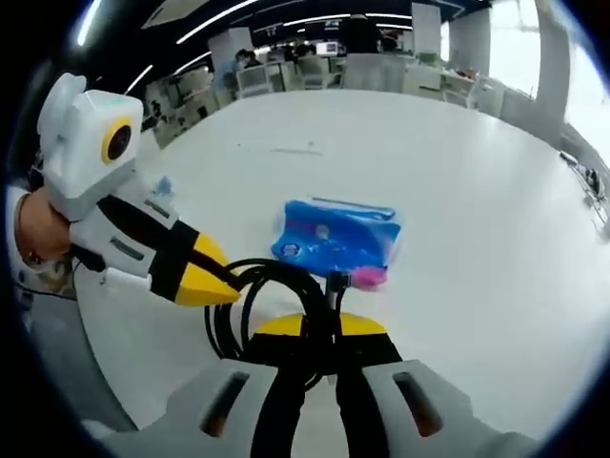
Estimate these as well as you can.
Please tell me whether the point at (403, 350) or the point at (367, 157) is farther from the camera.
Answer:
point at (367, 157)
Compare the point at (348, 295) with the point at (389, 323): which one is closer to the camera?
Answer:
point at (389, 323)
Give me the direct distance from the point at (389, 323) to the point at (233, 296). Use millimeters. Digits only.
Answer:
138
In terms of distance to the camera, which is greater: the point at (233, 296) or the point at (269, 284)?
Answer:
point at (269, 284)
From where this photo was taken, how far away is the point at (249, 54) in millimeters? Digits only.
Answer:
2234
Give me the direct distance from the point at (367, 157) to the point at (269, 284). Use millimeters. Digits only.
Answer:
272
I'm wondering how far the point at (249, 54) is from the point at (348, 295). Use millimeters. Digits only.
Answer:
3569
